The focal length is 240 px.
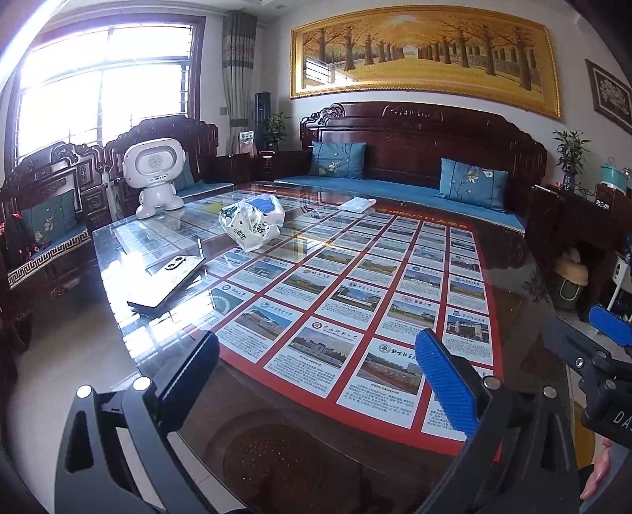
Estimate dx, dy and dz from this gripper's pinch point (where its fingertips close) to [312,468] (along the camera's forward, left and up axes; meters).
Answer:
(0.006, 0.003, -0.121)

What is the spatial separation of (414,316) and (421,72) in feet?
6.457

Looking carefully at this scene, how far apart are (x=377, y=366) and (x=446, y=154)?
175.0 cm

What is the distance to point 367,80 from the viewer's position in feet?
5.218

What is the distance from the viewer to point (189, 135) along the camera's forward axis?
5.606ft

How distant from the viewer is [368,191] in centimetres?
141.8

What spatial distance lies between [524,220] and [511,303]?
1083 millimetres

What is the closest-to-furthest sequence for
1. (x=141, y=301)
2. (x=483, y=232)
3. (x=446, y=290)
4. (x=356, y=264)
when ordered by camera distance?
(x=141, y=301)
(x=446, y=290)
(x=356, y=264)
(x=483, y=232)

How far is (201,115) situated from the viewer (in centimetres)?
183.3

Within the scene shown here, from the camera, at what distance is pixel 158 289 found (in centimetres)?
32.2

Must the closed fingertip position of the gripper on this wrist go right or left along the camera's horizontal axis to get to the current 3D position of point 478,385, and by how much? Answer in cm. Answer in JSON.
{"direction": "right", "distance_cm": 5.6}

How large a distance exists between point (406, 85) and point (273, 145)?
1.367 metres

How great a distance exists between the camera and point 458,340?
25.1 centimetres

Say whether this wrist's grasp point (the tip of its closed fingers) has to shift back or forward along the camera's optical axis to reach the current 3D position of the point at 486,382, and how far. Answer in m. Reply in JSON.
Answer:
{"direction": "back", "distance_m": 0.068}

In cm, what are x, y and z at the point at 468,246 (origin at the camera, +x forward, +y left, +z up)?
(51.2, -36.9, 4.4)

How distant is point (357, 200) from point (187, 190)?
1528 mm

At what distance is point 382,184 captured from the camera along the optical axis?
164.5cm

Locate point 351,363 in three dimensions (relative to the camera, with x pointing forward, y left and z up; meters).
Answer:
(0.234, -0.035, -0.102)

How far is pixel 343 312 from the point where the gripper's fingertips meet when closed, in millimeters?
183

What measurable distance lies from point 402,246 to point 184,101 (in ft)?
8.091

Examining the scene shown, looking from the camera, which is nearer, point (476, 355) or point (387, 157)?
point (476, 355)

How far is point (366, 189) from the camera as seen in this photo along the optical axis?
1.443m

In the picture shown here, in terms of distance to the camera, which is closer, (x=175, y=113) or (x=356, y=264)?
(x=356, y=264)

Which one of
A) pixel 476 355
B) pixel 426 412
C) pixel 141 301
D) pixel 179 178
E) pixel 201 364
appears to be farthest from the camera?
pixel 179 178

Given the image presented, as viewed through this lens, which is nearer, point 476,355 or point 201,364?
point 201,364

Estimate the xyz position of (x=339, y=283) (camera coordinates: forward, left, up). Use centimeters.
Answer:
(37.0, -3.3, -2.9)

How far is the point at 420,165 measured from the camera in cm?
160.2
